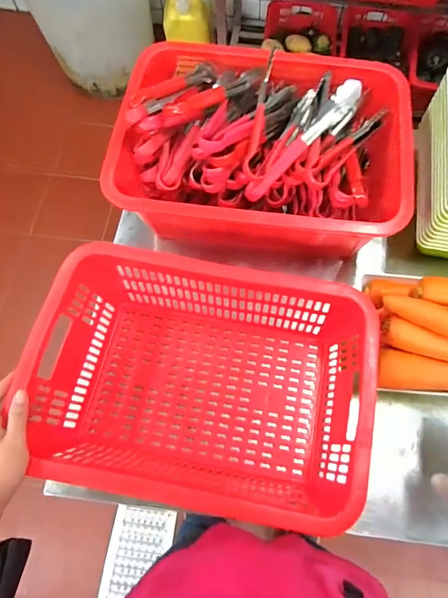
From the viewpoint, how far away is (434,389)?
592 mm

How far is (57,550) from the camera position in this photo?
124.6 centimetres

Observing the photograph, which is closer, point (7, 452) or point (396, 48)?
point (7, 452)

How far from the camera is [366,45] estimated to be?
1706mm

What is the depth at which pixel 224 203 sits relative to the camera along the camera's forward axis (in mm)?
666

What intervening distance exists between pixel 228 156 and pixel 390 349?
38.1cm

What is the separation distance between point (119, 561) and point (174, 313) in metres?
0.955

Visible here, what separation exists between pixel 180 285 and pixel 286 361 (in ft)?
0.723

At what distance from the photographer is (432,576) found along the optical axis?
4.011ft

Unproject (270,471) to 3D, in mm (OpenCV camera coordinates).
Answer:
(74, 267, 624)

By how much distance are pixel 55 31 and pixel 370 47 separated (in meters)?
1.294

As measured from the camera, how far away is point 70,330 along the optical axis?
617 millimetres

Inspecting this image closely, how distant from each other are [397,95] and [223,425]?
2.043 ft

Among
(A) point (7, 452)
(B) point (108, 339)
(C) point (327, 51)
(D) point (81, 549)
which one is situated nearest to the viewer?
(A) point (7, 452)

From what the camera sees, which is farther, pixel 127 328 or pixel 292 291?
pixel 127 328

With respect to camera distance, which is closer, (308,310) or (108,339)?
(308,310)

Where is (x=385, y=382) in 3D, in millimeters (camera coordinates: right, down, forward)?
(248, 128, 595)

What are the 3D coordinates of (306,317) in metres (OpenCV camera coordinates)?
(0.134, 0.030, 0.636)

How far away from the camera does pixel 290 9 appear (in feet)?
5.613

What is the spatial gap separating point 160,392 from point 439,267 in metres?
0.580

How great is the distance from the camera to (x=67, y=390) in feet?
2.057

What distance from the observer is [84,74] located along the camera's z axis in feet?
5.496

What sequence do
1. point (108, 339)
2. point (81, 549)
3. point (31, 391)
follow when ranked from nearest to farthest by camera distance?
1. point (31, 391)
2. point (108, 339)
3. point (81, 549)
